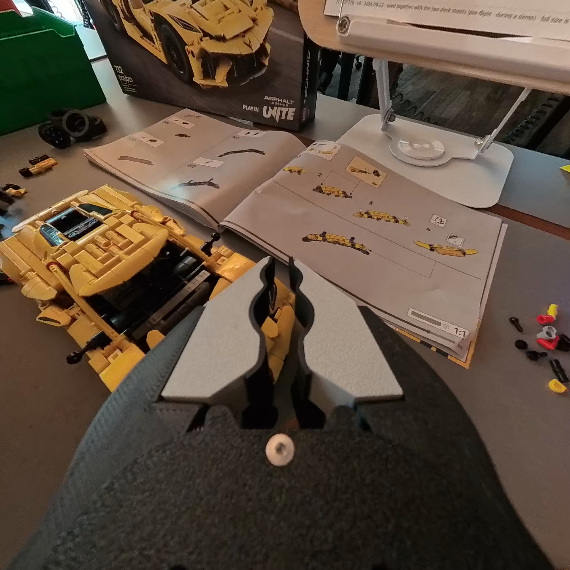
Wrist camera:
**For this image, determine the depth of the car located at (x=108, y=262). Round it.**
I'd estimate 16 centimetres.

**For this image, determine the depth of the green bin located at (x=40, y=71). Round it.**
I'd estimate 38 centimetres.

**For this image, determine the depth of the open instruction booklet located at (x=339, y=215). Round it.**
I'd estimate 27 centimetres.

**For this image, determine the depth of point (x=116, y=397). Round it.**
I'd estimate 6 centimetres.

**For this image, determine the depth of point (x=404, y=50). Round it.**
I'd estimate 21 centimetres.

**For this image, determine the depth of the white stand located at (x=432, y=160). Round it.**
I'd estimate 33 centimetres.

